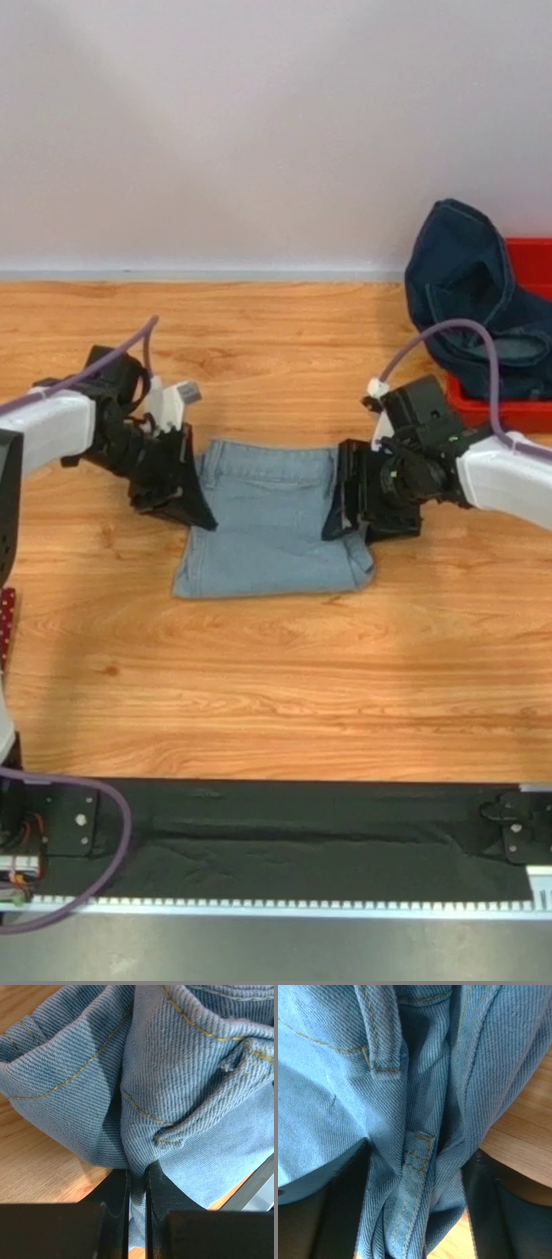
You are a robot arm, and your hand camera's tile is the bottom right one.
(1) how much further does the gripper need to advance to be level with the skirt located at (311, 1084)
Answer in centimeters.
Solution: 2.9
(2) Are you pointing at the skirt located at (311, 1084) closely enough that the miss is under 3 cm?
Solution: Nope.
